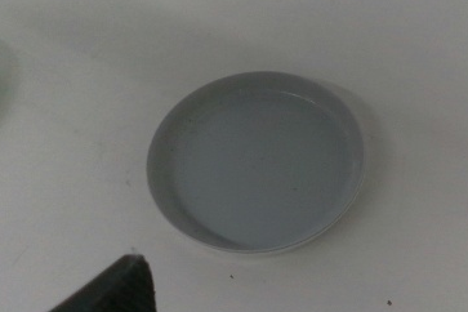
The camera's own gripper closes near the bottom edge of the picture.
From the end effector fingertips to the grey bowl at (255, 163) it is 15 in.
